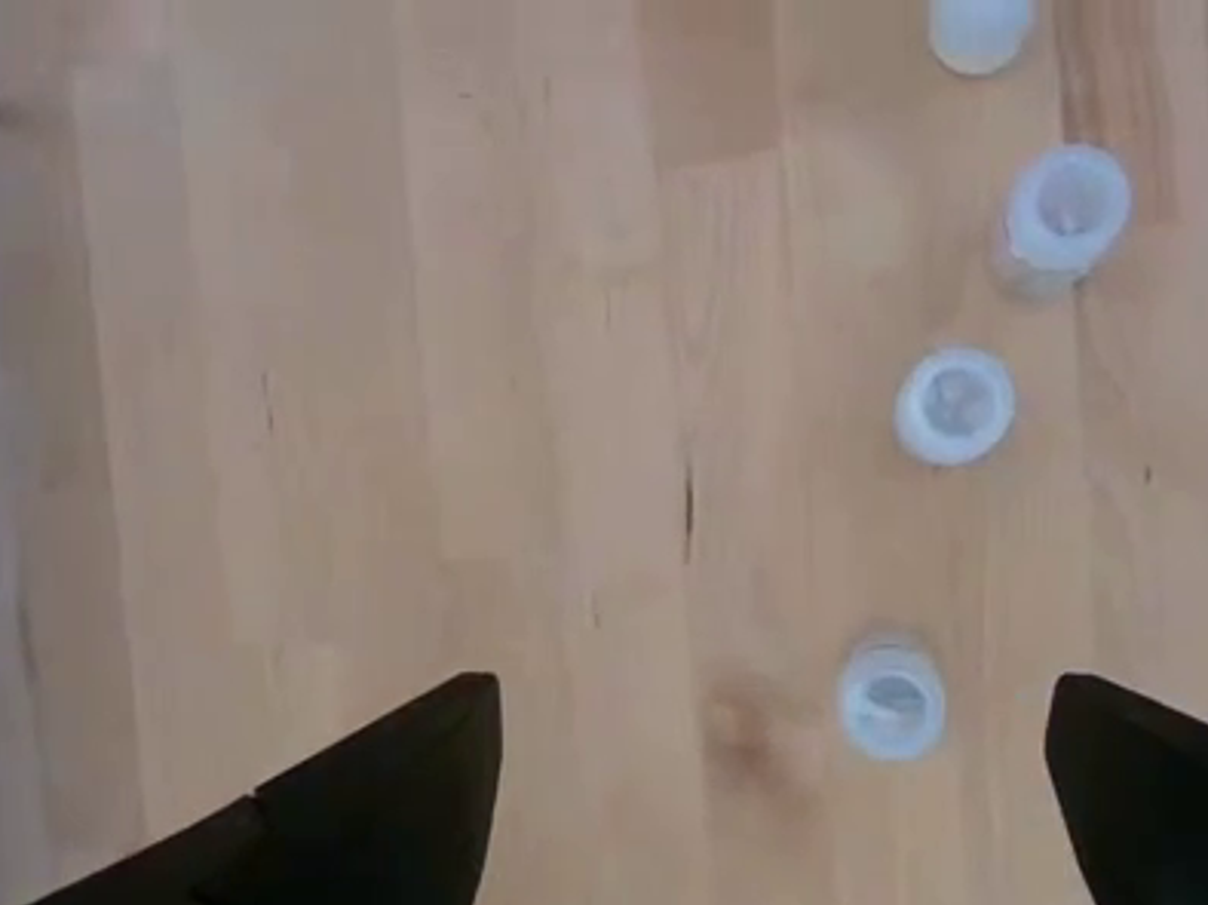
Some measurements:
Sliding the vial at pixel [1071, 210] over to the white cap at pixel [955, 400] would move it in the image in this vertical direction: down.
to get centred horizontally in the frame, the white cap at pixel [955, 400] needs to go left.
The direction the vial at pixel [1071, 210] must move sideways to be horizontally centred in the image is left.
